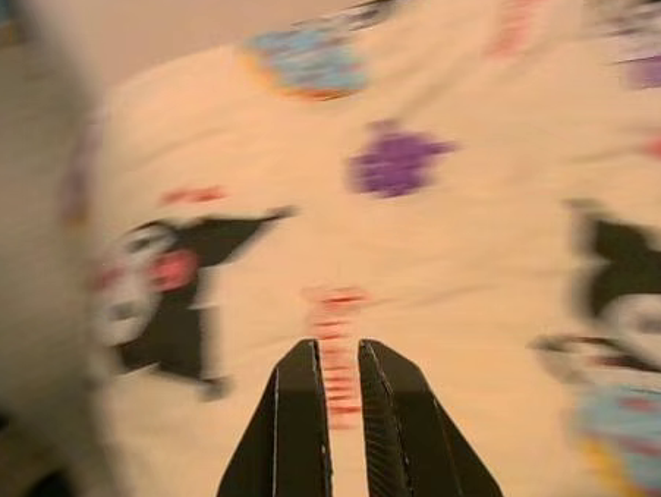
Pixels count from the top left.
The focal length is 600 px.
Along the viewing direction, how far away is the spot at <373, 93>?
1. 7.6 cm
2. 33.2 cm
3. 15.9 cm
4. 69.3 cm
4
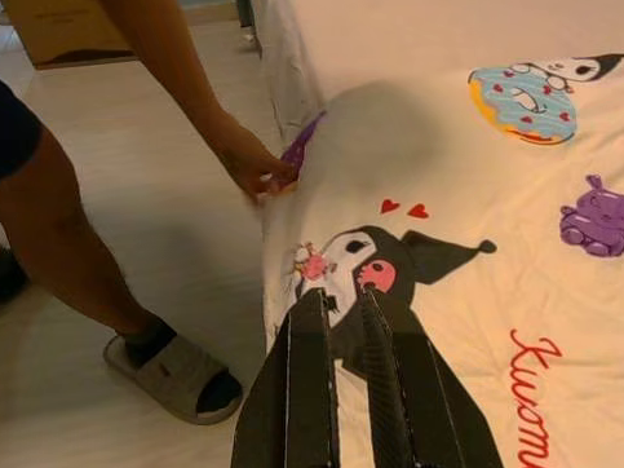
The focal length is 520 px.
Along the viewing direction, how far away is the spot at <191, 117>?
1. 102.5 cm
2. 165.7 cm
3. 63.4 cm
3
